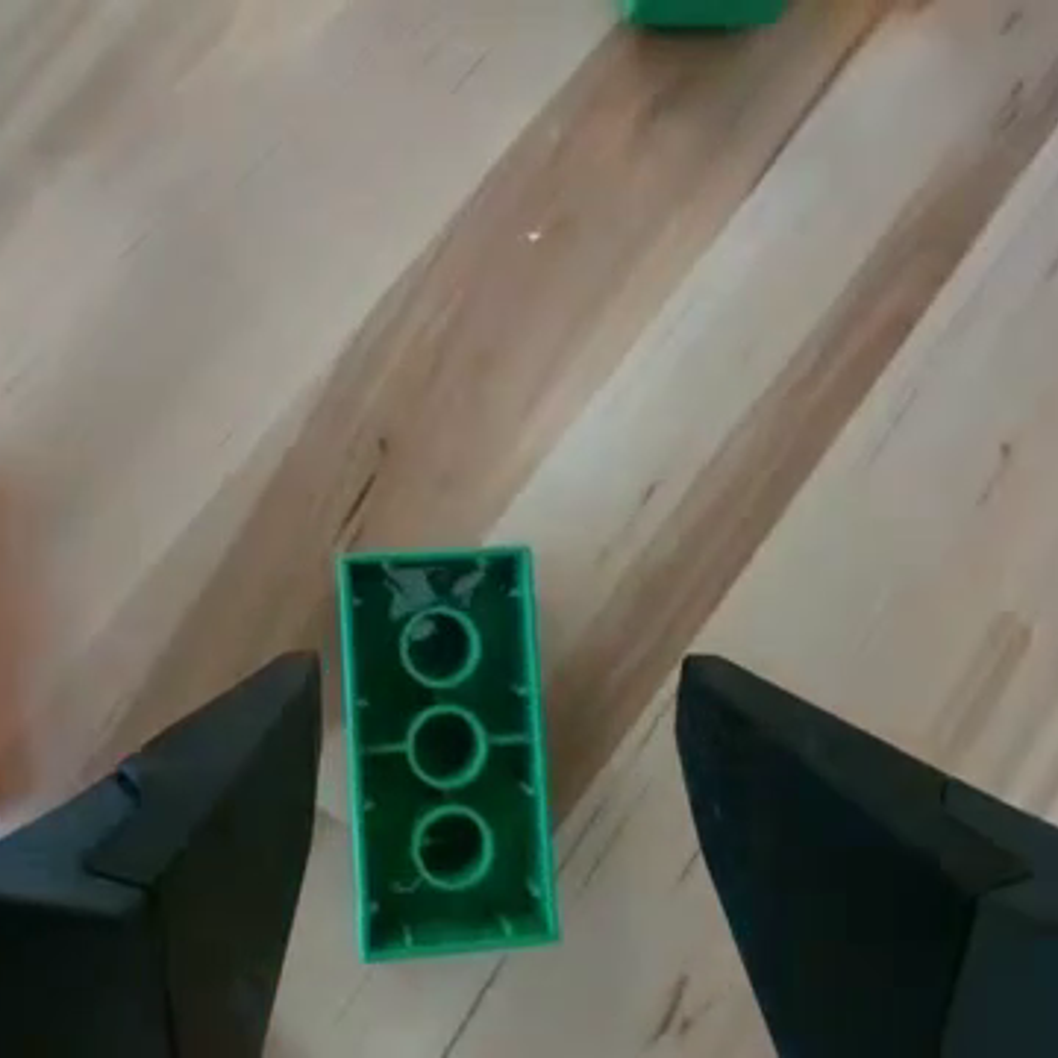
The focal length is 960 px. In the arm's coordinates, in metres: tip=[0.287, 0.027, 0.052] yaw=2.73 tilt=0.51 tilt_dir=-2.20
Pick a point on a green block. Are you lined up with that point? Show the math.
Green block: at (454, 839)
Spot straight below the gripper: (456, 695)
Error right in the image ≈ 0.001 m
Error up in the image ≈ -0.024 m
Image right, in the arm's axes = (cos(yaw), sin(yaw)) = (cos(2.73), sin(2.73)) = (-0.916, 0.400)
Image up, in the arm's axes = (-sin(yaw), cos(yaw)) = (-0.400, -0.916)
Move = error right × image right + error up × image up = 0.001 × (-0.916, 0.400) + (-0.024) × (-0.400, -0.916) = (0.009, 0.022) m
New position = tip + move = (0.287, 0.027) + (0.009, 0.022) = (0.296, 0.049) m
Length of the move = √(0.009² + 0.022²) = 0.024 m
Lined up (within 0.02 m)? 0.024 ≥ 0.02, so no
